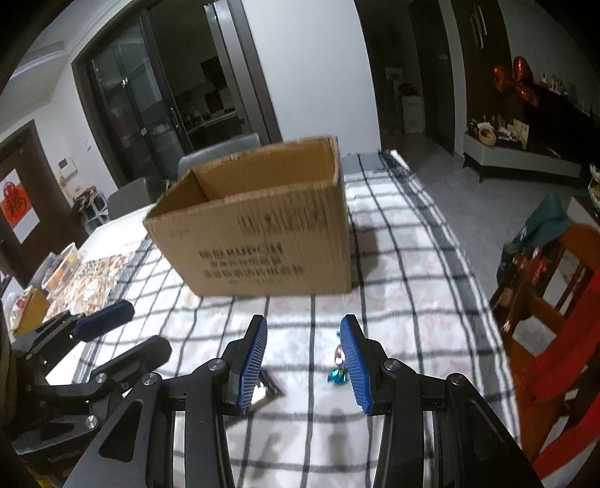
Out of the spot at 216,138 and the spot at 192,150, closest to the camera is the spot at 192,150.
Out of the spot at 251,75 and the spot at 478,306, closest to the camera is the spot at 478,306.
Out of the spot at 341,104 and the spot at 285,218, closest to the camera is the spot at 285,218.
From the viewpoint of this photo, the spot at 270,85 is 103 cm away.
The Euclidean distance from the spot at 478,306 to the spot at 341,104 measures 129 cm.
